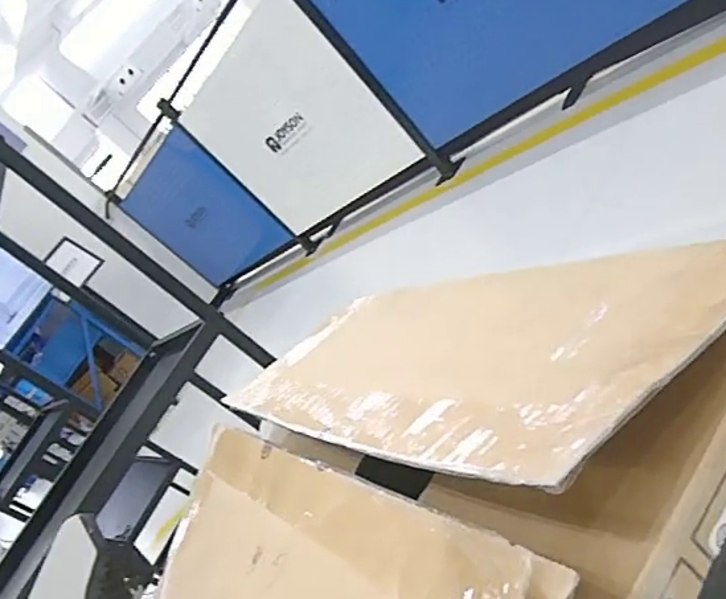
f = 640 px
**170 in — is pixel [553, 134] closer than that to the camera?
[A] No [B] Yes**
B

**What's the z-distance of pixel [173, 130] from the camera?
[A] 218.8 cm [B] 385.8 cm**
B

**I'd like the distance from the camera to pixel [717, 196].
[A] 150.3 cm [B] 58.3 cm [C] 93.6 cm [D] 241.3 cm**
A

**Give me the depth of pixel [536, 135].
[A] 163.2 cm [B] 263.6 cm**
B

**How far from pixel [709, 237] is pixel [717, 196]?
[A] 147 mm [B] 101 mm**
A

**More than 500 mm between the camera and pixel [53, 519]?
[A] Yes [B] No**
A

